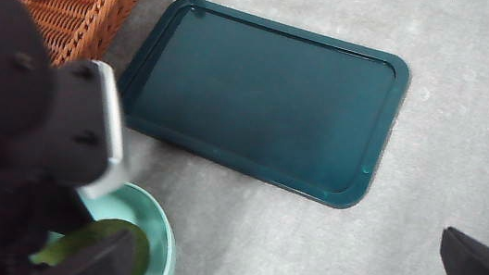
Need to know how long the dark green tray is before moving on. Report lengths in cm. 27
